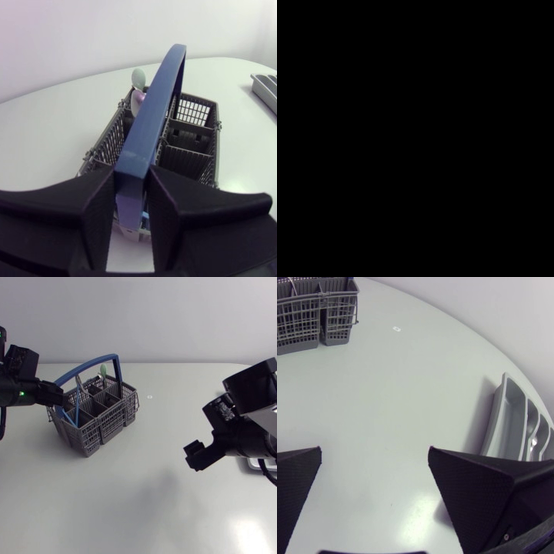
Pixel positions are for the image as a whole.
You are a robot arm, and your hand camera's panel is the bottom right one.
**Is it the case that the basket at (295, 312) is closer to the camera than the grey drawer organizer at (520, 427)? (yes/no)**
yes

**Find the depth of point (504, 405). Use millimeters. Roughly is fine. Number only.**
419

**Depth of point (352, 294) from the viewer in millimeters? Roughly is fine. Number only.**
212

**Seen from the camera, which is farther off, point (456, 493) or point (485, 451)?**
point (485, 451)

